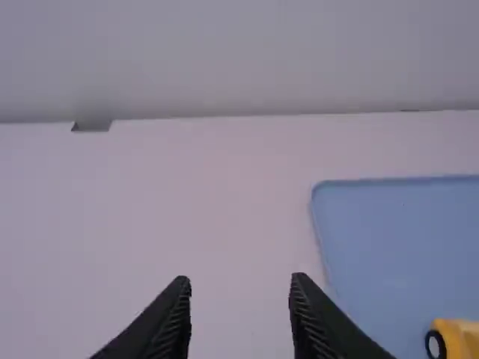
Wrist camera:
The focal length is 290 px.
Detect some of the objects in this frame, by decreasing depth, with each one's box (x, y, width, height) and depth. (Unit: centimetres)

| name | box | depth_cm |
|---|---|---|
| blue tray | [311, 177, 168, 182] | 34.0 |
| yellow toy car | [425, 319, 54, 40] | 25.3 |

